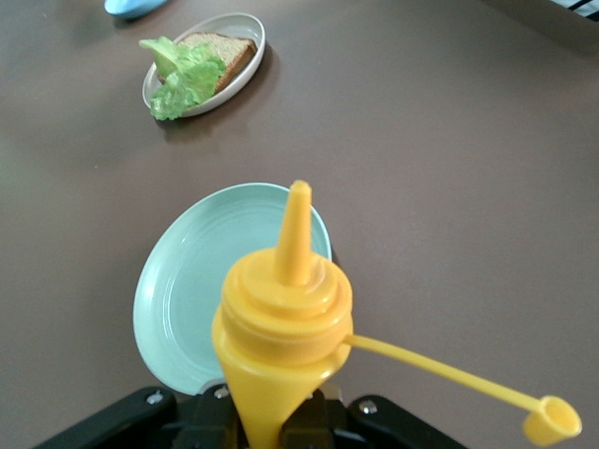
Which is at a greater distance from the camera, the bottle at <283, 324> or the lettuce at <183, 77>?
lettuce
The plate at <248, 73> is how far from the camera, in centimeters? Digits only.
49.2
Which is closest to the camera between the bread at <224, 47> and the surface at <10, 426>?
surface at <10, 426>
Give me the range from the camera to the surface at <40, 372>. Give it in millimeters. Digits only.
397
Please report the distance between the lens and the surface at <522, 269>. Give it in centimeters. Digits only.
27.3
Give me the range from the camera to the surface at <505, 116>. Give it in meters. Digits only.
0.342
